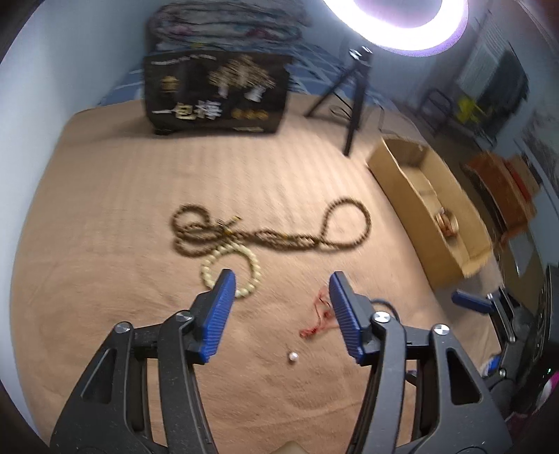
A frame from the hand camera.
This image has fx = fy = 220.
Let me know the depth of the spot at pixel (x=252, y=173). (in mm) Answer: I'd say 296 millimeters.
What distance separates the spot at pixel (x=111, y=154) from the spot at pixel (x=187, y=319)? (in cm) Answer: The distance is about 34.7 centimeters.
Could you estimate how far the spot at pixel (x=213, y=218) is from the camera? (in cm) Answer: 24.6 centimeters from the camera.
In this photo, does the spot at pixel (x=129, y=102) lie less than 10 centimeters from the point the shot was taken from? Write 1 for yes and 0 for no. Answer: 0
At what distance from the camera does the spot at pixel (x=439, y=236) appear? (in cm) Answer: 22.3 centimeters, roughly.
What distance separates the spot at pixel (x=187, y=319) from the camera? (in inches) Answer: 2.7 inches from the camera.
